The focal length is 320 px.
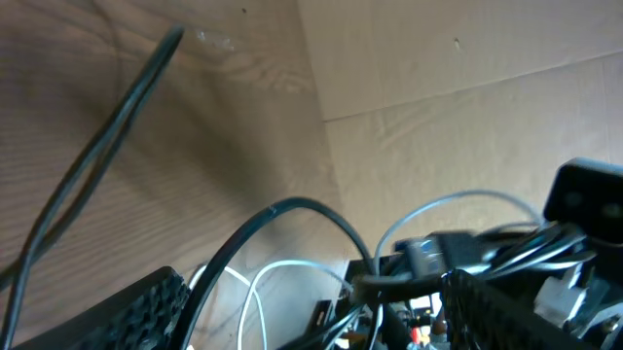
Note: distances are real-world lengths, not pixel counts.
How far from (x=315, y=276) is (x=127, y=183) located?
1.365 feet

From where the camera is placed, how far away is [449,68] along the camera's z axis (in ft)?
2.515

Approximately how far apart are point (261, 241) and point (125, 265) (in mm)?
201

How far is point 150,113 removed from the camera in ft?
0.831

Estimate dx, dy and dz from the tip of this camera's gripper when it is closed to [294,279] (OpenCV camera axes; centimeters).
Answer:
(-2.9, 12.3, 38.0)

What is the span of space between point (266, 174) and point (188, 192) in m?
0.172

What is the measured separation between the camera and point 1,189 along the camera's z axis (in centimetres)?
15.1

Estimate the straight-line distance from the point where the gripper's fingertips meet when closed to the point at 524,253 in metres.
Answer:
0.114

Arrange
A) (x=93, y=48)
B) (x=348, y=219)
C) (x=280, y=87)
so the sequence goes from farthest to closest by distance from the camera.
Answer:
(x=348, y=219) → (x=280, y=87) → (x=93, y=48)

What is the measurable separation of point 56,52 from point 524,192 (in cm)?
91.8

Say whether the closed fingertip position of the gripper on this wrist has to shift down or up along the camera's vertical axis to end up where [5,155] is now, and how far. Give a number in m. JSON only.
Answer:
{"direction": "up", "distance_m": 0.044}

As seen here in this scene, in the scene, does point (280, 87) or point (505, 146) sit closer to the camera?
point (280, 87)

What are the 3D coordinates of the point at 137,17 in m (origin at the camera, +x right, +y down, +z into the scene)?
(-0.145, -0.130, 0.257)

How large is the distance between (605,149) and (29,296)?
1008 mm

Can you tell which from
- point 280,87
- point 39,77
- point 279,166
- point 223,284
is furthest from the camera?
point 280,87

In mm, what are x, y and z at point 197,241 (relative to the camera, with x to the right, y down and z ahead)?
(-104, 59, 280)

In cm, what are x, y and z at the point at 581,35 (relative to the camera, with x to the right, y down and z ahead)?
(59.2, -30.9, 69.2)

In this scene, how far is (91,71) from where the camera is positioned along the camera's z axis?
208mm

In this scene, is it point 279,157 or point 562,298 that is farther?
point 279,157

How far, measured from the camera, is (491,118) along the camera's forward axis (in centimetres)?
77.0

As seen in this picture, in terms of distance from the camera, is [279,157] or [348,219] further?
[348,219]

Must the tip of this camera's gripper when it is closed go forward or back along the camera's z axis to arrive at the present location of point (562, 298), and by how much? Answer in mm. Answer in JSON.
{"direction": "forward", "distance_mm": 53}

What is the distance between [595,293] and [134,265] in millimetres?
271

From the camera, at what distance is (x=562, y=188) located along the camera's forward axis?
193mm

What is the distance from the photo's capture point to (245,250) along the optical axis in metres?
0.356

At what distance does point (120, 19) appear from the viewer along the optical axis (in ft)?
0.787

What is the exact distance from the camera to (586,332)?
154 mm
